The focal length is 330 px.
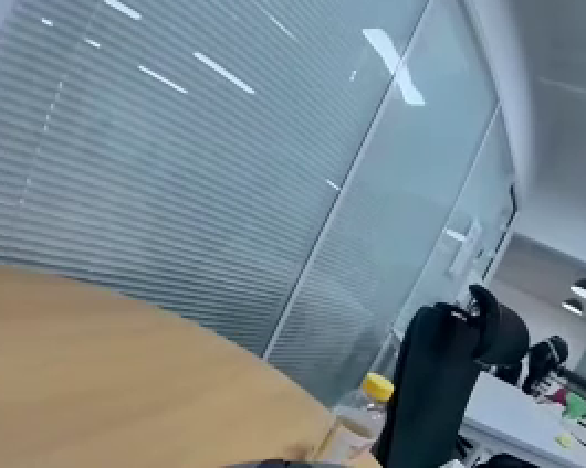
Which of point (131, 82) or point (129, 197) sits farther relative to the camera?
point (129, 197)

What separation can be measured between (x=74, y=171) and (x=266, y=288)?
71.7 cm

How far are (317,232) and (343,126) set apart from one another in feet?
1.269

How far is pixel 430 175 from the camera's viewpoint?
5.479 feet

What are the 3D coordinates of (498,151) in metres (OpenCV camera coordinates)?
(1.478, -0.646, 2.255)

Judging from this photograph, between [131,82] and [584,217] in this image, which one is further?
[584,217]

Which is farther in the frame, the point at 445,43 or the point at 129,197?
the point at 445,43

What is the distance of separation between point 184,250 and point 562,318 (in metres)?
5.205

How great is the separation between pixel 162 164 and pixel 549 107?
351.1 cm

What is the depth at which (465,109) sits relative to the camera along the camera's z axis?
5.616ft

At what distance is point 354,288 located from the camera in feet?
5.067

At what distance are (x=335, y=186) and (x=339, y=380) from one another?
3.830 ft

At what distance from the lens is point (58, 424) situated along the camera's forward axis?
284 mm

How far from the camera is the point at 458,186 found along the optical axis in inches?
77.35

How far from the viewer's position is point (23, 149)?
22.41 inches

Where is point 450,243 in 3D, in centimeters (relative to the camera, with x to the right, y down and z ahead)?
(106.8, 4.2, 218.3)

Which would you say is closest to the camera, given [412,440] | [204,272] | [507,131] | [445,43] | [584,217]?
[412,440]

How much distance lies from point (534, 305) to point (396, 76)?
4414 mm

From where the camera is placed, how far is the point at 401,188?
5.001 feet

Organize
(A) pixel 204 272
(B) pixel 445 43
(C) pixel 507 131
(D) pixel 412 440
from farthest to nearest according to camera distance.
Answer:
(C) pixel 507 131, (B) pixel 445 43, (A) pixel 204 272, (D) pixel 412 440

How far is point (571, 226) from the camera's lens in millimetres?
2941

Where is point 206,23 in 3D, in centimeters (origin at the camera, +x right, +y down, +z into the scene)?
(-19.6, -50.6, 74.2)

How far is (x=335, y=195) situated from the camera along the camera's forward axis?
1240mm
